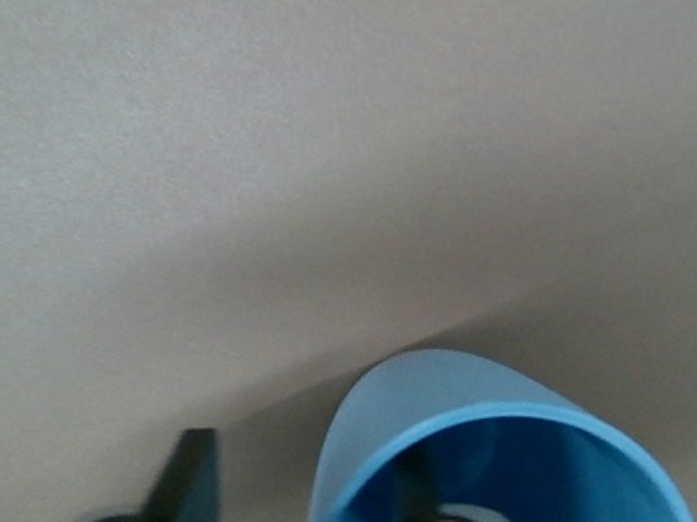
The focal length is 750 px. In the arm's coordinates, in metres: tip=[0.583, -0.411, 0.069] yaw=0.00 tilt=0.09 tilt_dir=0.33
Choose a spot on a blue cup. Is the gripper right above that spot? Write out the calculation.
Blue cup: at (496, 480)
Spot straight below the gripper: (301, 471)
Gap right in the picture ≈ 0.060 m
Gap up in the picture ≈ -0.030 m
Picture right, in the arm's axes = (cos(yaw), sin(yaw)) = (cos(0.00), sin(0.00)) = (1.000, 0.000)
Picture up, in the arm's axes = (-sin(yaw), cos(yaw)) = (0.000, 1.000)
Move = gap right × picture right + gap up × picture up = 0.060 × (1.000, 0.000) + (-0.030) × (0.000, 1.000) = (0.060, -0.030) m
Target = tip + move = (0.583, -0.411) + (0.060, -0.030) = (0.643, -0.441) m
Distance to move = √(0.060² + (-0.030)²) = 0.067 m
Lined up (within 0.02 m)? 0.067 ≥ 0.02, so no
